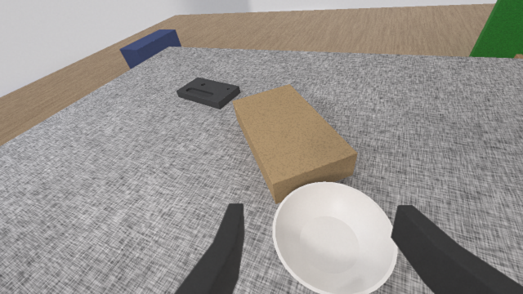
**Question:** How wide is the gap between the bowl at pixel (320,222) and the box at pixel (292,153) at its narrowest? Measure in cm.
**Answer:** 1.1 centimetres

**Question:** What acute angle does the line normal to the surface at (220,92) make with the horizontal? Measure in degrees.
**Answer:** 90 degrees

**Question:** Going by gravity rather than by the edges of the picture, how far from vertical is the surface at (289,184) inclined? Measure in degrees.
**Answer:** 0 degrees

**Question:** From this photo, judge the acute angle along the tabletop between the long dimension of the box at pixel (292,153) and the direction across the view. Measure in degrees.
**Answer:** 71 degrees

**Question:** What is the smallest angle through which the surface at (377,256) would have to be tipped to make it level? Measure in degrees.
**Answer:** 52 degrees

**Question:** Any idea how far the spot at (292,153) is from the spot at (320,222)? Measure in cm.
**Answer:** 9.0 centimetres

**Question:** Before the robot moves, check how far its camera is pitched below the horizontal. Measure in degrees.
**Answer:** 43 degrees

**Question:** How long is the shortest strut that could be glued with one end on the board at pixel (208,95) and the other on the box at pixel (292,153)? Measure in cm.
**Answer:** 6.0 centimetres

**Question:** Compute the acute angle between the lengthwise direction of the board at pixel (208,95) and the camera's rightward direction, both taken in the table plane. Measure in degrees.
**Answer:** 33 degrees

